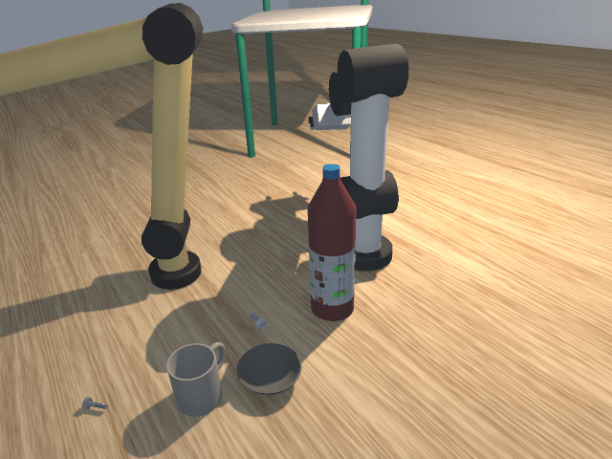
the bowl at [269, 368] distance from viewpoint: 810 millimetres
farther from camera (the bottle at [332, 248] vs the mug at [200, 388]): The bottle
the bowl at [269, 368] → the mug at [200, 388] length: 146 millimetres
